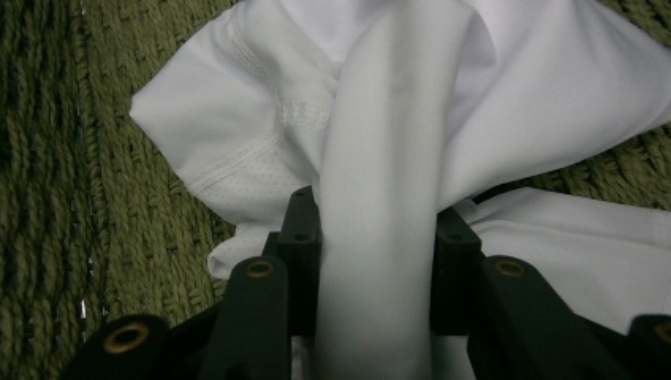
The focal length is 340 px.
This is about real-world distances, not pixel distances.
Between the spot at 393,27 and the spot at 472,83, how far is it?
2.6 centimetres
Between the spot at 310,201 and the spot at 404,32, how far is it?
4.9 centimetres
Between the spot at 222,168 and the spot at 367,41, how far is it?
5.9 centimetres
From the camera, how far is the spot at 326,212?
8.2 centimetres
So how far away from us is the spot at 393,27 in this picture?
8.3 centimetres
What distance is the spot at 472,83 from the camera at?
9.1 centimetres
